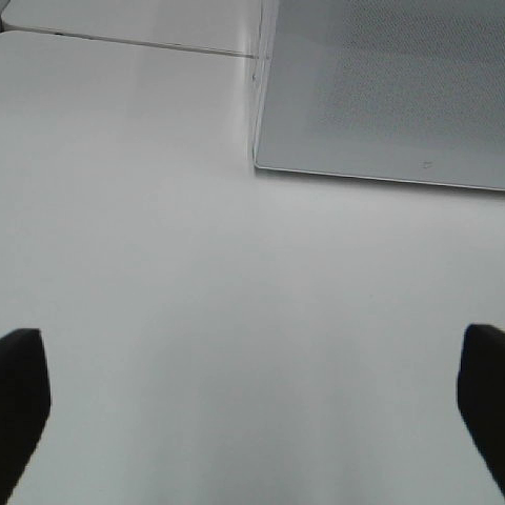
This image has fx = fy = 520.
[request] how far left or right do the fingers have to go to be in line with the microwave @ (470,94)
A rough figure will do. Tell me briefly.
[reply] Roughly 18 centimetres to the right.
